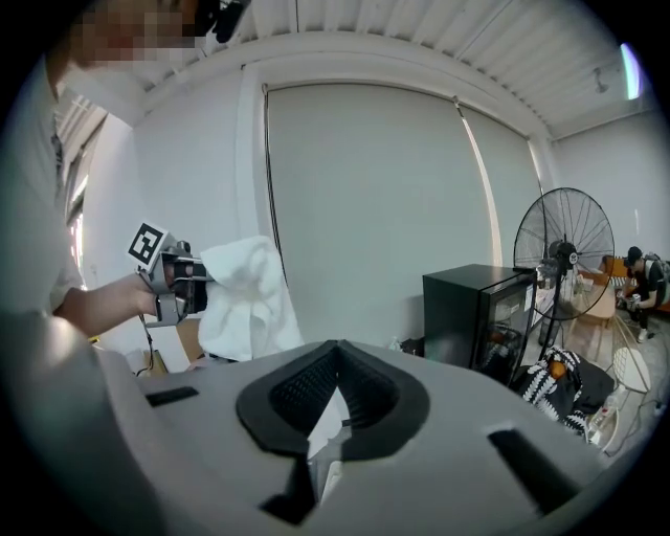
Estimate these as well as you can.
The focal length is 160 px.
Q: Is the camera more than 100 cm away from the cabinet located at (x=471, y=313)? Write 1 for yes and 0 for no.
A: 0
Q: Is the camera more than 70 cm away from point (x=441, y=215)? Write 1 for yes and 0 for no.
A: 1
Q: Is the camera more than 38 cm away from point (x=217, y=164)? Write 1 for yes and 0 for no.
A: 1
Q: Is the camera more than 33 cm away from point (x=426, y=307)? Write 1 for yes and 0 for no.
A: 1
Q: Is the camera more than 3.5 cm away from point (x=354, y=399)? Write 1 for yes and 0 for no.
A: 1
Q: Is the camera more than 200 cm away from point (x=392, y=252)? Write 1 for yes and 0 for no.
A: 0
